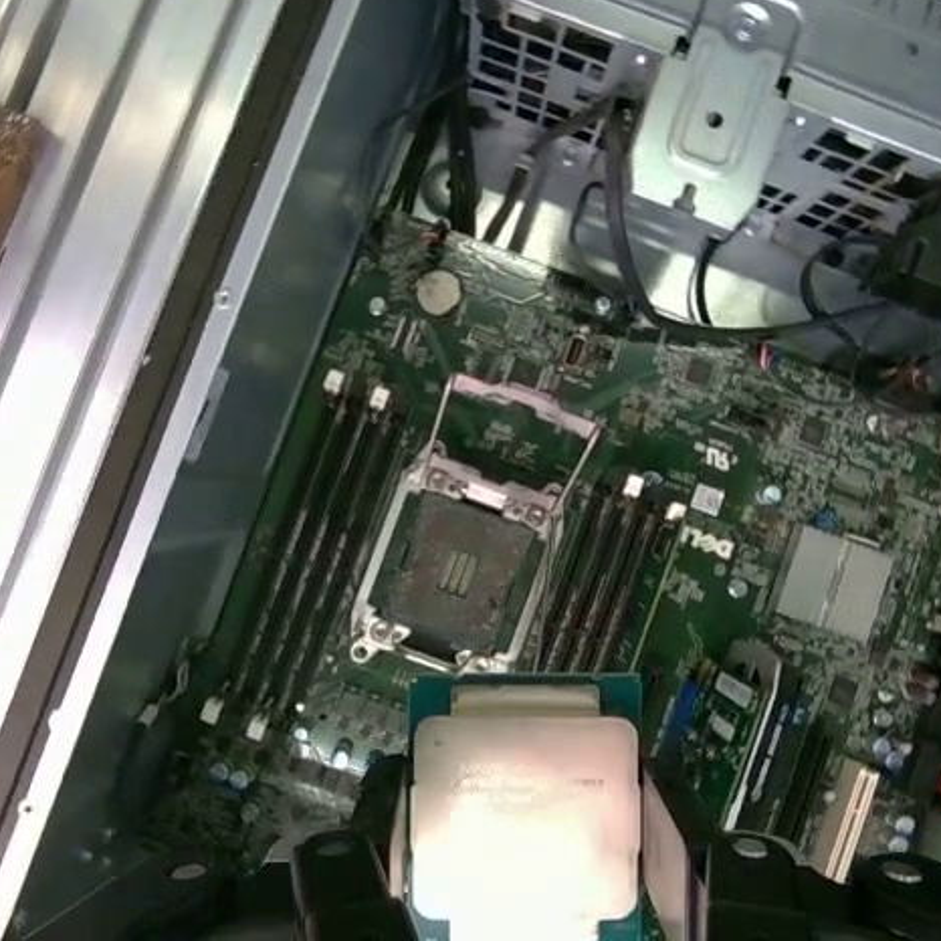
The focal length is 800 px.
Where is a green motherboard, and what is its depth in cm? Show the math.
Location: (519, 485)
Edge pixels: (257, 522), (931, 700)
Size in pixels = sqrt((931 - 257)^2 + (700 - 522)^2) = 697 px
Real size: about 30.9 cm
Distance from the camera = focal length * real size / size in pixels = 800 * 30.9 / 697 = 35.5 cm
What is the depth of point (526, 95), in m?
0.350
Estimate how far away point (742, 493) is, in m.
0.362
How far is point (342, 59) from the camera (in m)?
0.214
